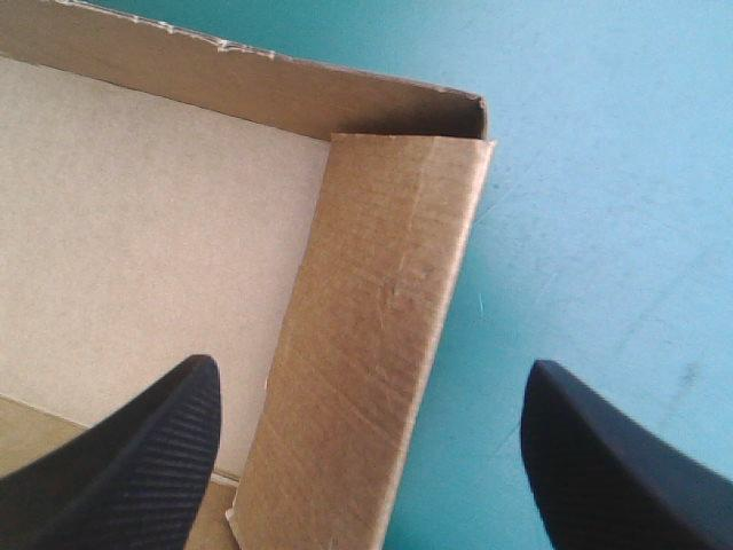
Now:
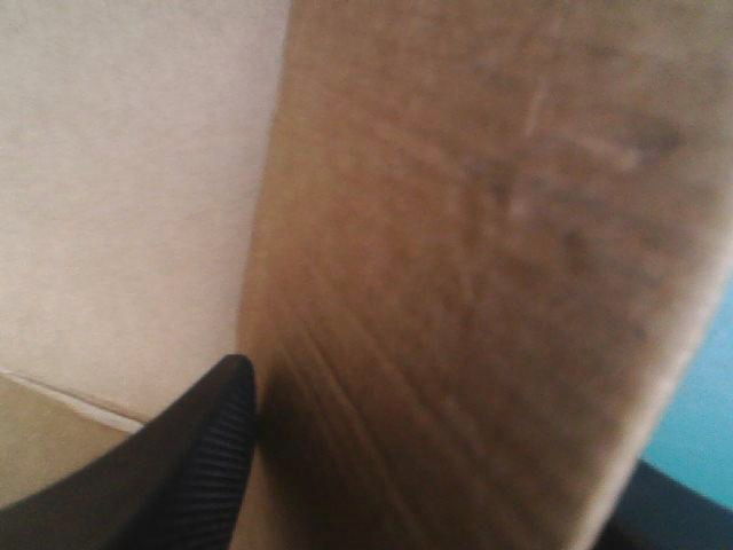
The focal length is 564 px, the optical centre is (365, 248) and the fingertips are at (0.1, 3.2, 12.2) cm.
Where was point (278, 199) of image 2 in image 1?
[300, 307]
